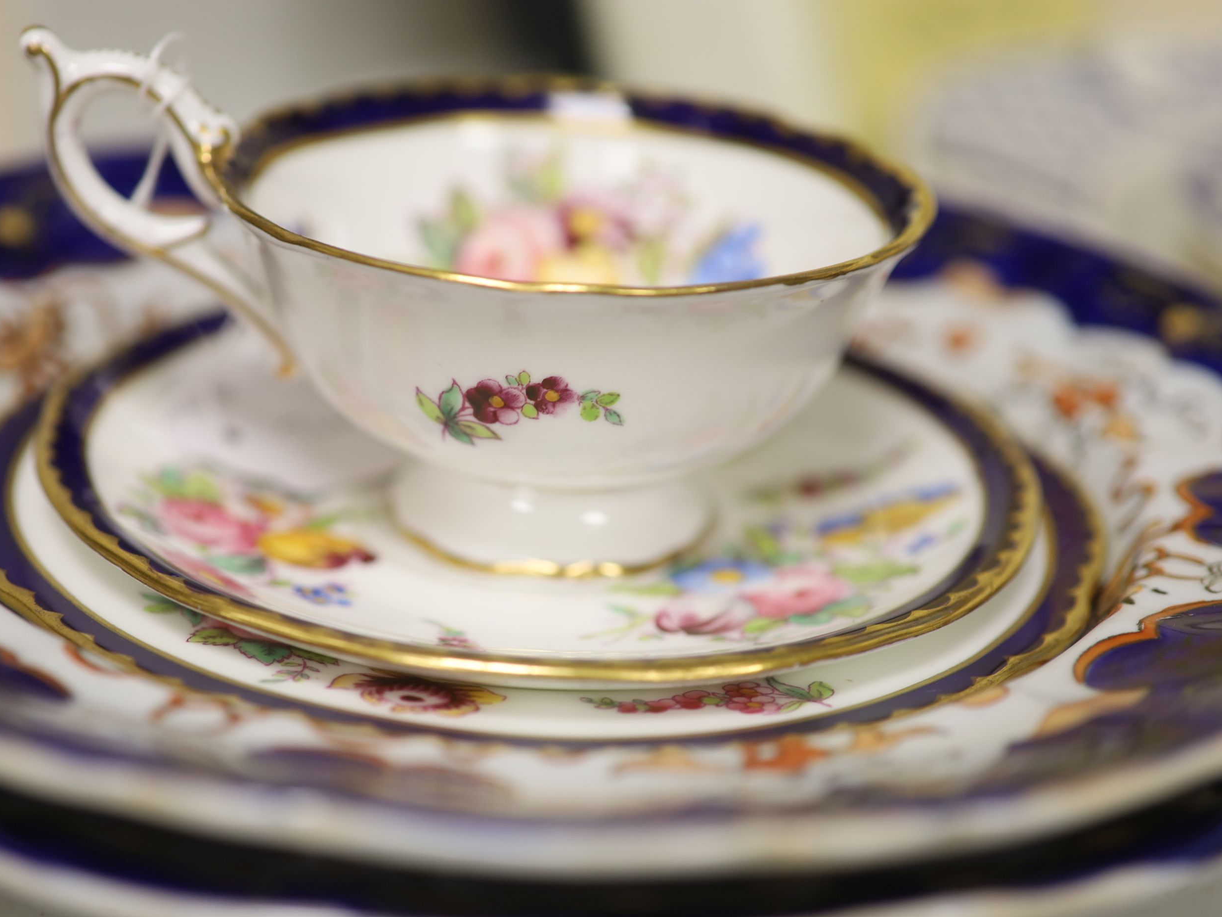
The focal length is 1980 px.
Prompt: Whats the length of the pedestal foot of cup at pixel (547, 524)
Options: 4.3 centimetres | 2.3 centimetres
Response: 4.3 centimetres

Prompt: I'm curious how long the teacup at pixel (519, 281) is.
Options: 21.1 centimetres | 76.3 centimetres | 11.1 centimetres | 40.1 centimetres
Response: 11.1 centimetres

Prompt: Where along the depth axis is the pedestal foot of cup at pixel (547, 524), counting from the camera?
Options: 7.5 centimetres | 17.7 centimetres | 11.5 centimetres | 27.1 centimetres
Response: 27.1 centimetres

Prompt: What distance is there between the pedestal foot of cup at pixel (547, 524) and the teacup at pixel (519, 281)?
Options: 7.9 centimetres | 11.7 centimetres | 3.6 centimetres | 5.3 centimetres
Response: 3.6 centimetres

